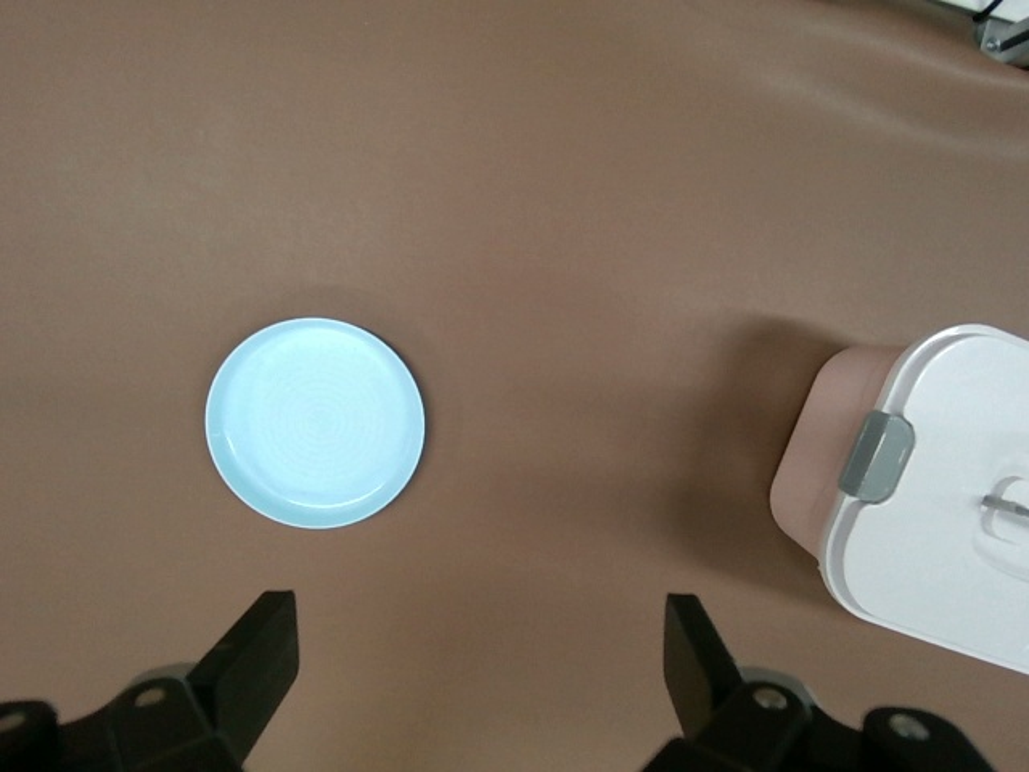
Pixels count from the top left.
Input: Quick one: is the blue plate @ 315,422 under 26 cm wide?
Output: Yep
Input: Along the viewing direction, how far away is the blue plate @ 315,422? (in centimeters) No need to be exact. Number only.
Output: 55
